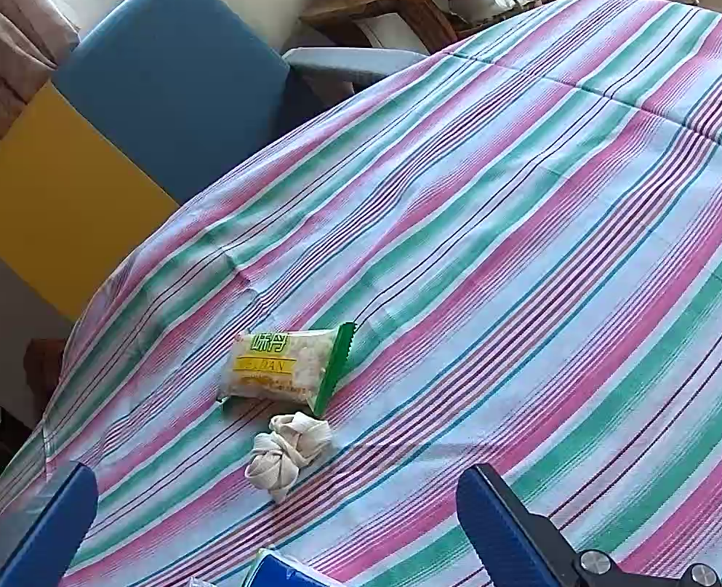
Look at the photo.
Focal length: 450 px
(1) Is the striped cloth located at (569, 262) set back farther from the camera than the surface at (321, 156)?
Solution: no
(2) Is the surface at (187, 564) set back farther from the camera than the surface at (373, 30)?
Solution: no
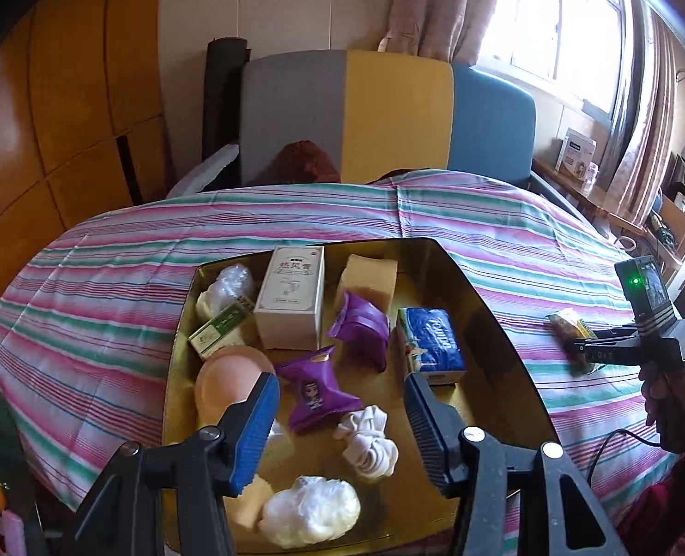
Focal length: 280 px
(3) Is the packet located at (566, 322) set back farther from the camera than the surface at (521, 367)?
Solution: yes
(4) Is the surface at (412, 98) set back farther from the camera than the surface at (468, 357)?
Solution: yes
